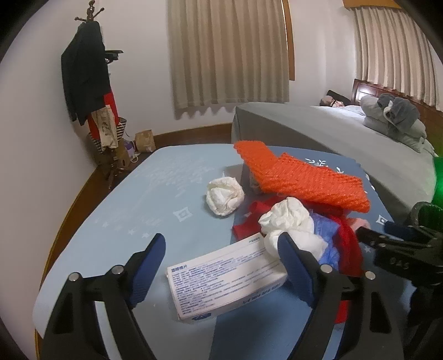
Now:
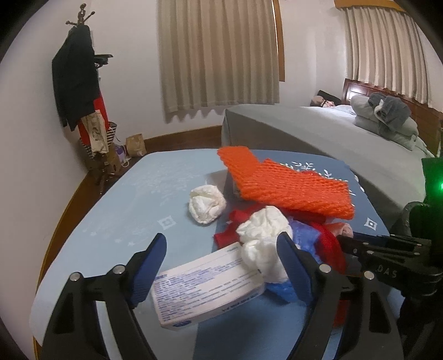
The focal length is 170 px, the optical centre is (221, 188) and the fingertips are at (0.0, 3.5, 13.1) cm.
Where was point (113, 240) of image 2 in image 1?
[126, 231]
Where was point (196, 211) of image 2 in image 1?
[215, 203]
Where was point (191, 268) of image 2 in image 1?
[213, 258]
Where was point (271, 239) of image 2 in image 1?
[294, 229]
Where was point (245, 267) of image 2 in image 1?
[268, 257]
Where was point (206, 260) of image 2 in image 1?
[229, 251]
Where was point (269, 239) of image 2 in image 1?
[292, 228]
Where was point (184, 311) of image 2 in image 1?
[205, 303]
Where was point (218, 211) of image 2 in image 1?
[237, 203]
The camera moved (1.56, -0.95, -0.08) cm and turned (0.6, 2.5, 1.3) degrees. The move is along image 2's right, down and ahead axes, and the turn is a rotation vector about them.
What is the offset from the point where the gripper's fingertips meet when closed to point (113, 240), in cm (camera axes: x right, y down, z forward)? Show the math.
In image 1: (126, 231)
Lens distortion: too large to triangulate
Depth by eye ≈ 21.5 cm
Right of the camera ≈ -16.6 cm
Down from the camera ≈ 8.0 cm
Offset = (right, down, depth) - fingertips = (-16.6, 8.0, 21.5) - (0.0, 3.5, 13.1) = (-16.6, 4.5, 8.4) cm
Between the fingers? no
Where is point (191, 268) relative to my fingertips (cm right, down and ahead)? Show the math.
In image 1: (213, 258)
Lens distortion: too large to triangulate
Depth by eye ≈ 14.8 cm
Right of the camera ≈ -2.8 cm
Down from the camera ≈ 7.6 cm
Offset = (right, down, depth) - fingertips = (-2.8, 7.6, 14.8) - (0.0, 3.5, 13.1) = (-2.8, 4.1, 1.7) cm
Between the fingers? no
